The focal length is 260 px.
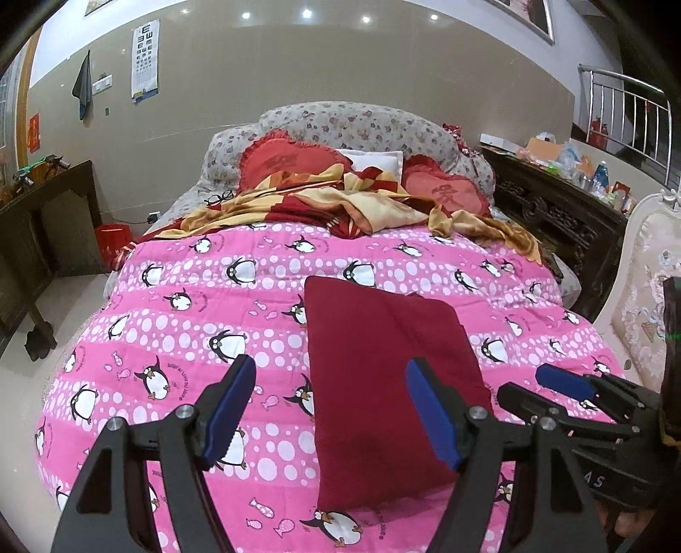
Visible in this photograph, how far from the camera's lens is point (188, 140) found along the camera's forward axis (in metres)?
1.074

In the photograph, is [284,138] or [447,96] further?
[447,96]

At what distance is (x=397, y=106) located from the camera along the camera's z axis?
3.603ft

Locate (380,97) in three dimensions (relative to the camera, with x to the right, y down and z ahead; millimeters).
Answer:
(267, -1010, 1065)

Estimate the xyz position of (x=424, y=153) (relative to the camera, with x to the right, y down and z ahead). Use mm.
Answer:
(412, -597, 963)

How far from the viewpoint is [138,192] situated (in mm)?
1182

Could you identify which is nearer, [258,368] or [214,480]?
[214,480]

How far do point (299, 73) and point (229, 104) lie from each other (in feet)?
1.252

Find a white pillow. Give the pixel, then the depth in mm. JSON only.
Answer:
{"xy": [375, 160], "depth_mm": 896}

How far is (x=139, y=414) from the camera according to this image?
21.5 cm

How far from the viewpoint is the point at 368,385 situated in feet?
0.758

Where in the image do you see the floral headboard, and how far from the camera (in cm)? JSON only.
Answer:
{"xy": [362, 123], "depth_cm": 90.3}

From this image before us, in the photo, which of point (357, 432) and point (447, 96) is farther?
point (447, 96)

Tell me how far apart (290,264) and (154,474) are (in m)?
0.358

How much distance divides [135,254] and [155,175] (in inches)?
43.81

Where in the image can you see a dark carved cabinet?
(553,213)

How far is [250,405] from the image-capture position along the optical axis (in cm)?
26.1

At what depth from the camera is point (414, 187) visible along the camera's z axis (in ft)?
3.076

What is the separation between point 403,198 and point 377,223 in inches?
5.74

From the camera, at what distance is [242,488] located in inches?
7.34
